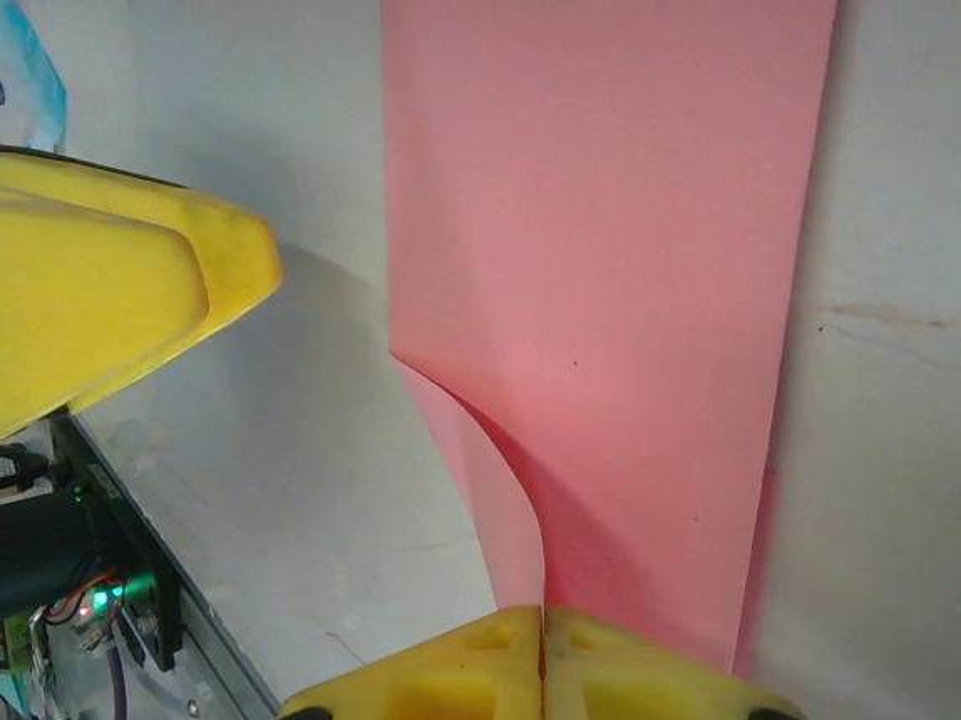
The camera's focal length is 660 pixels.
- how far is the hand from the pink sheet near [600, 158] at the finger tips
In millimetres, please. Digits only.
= 76
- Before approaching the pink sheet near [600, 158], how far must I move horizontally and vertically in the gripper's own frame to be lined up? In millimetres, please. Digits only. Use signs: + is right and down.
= (9, -60)
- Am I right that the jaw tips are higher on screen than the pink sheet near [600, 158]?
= no
